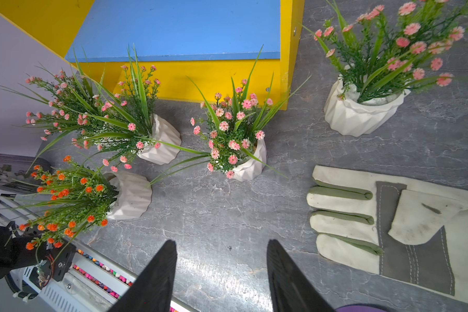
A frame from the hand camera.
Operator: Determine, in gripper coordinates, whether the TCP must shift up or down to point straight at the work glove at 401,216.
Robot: down
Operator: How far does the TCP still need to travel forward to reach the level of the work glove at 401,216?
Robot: approx. 12.1 centimeters
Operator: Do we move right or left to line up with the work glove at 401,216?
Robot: right
